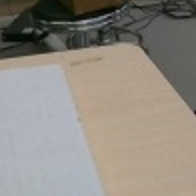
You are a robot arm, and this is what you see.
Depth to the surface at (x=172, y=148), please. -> Approximately 38.2 cm
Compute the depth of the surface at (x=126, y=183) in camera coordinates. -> Approximately 34.3 cm
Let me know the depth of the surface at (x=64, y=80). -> Approximately 46.3 cm
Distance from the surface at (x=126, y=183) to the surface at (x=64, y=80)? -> Approximately 15.7 cm
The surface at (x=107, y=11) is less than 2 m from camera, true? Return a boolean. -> True
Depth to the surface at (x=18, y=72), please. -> Approximately 48.2 cm
